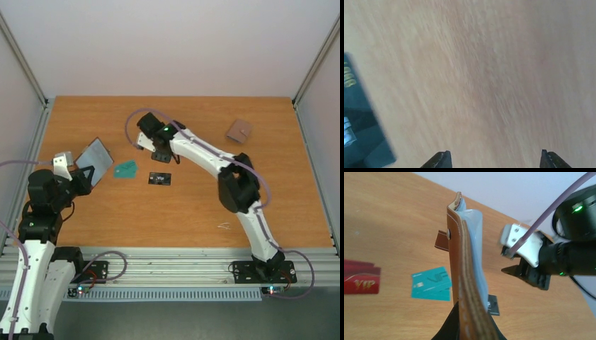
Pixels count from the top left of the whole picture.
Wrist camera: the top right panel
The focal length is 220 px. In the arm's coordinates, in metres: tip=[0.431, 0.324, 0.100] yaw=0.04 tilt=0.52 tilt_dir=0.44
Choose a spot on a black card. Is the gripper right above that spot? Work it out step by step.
Black card: pixel (345, 121)
Where the gripper would land: (444, 105)
Error right in the image ≈ -0.064 m
Error up in the image ≈ 0.000 m
Image right, in the arm's axes = (cos(yaw), sin(yaw)) = (cos(0.04), sin(0.04)) = (0.999, 0.040)
Image up, in the arm's axes = (-sin(yaw), cos(yaw)) = (-0.040, 0.999)
Move = error right × image right + error up × image up = -0.064 × (0.999, 0.040) + 0.000 × (-0.040, 0.999) = (-0.064, -0.003) m
Goal = tip + move = (0.431, 0.324) + (-0.064, -0.003) = (0.367, 0.321) m
Distance to move = √((-0.064)² + (-0.003)²) = 0.064 m
Lined up (within 0.02 m)? 0.064 ≥ 0.02, so no
